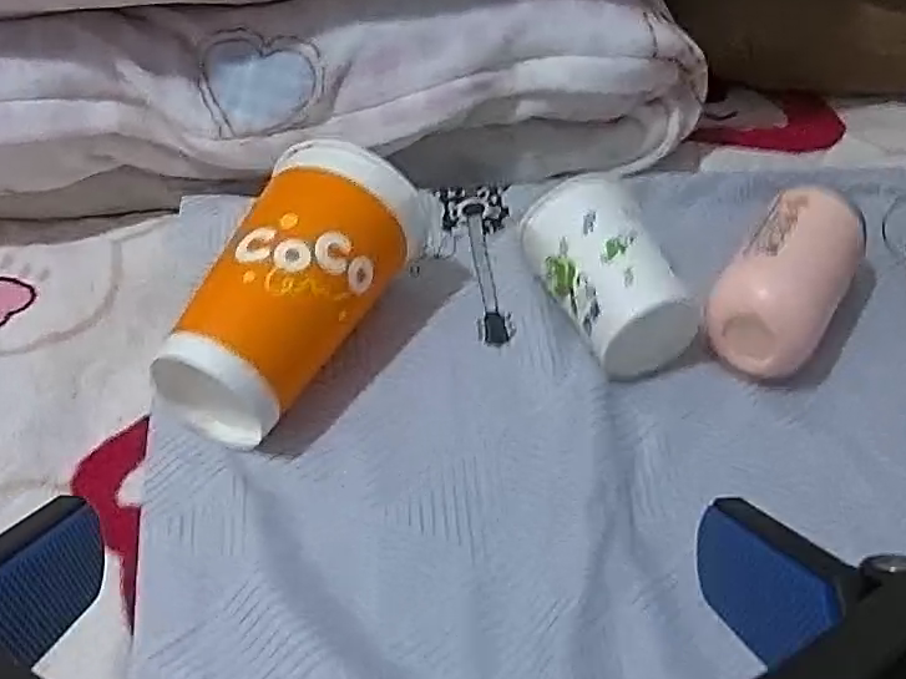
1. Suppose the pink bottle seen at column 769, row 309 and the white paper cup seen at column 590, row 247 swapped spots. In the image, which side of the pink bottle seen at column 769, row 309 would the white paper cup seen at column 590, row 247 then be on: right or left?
right
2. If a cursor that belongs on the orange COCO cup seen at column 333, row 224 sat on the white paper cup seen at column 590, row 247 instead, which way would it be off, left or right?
right
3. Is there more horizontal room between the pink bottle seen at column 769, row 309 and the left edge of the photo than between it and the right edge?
yes
